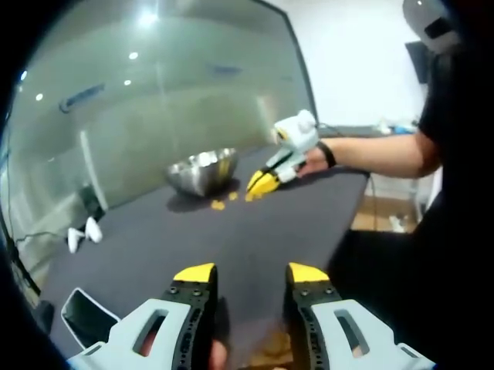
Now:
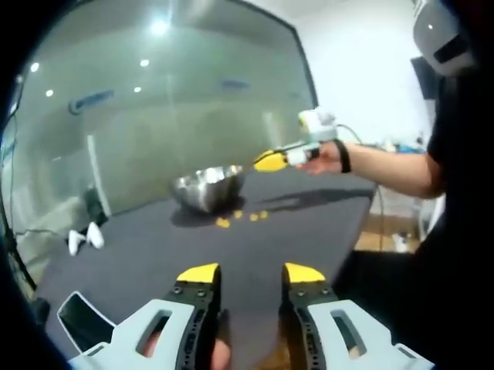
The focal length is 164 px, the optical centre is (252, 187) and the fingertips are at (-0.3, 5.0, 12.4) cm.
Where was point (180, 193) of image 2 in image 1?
[174, 179]
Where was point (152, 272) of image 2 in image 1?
[151, 262]
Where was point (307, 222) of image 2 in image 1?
[302, 201]
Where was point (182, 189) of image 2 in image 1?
[176, 174]
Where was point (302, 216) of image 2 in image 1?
[297, 196]
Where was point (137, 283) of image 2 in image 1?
[136, 275]
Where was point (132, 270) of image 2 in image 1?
[131, 262]
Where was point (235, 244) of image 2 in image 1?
[231, 227]
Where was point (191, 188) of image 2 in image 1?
[185, 173]
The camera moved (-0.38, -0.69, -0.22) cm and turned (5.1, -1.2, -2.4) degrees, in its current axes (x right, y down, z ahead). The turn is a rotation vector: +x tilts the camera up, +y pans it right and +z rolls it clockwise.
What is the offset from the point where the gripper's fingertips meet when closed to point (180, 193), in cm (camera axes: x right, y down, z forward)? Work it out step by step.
Match in image 1: (174, 179)
Lens distortion: small
With the camera's turn undone = (174, 179) rotated by (-5.1, 1.2, 2.4) degrees = (178, 190)
Disparity in y = 190 - 193 = -3 px, too small to triangulate
Depth by eye ~ 33.4 cm
Right of the camera ~ -15.9 cm
Down from the camera ~ 1.4 cm
Offset = (right, down, depth) - fingertips = (-15.9, 1.4, 33.4) - (-0.3, 5.0, 12.4) = (-15.6, -3.6, 21.0) cm
Between the fingers? no
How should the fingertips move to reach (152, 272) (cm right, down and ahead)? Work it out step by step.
Match in image 1: (151, 262)
Lens distortion: too large to triangulate
Depth by eye ~ 19.2 cm
Right of the camera ~ -15.4 cm
Down from the camera ~ 13.1 cm
Offset = (right, down, depth) - fingertips = (-15.4, 13.1, 19.2) - (-0.3, 5.0, 12.4) = (-15.1, 8.1, 6.8) cm
Between the fingers? no
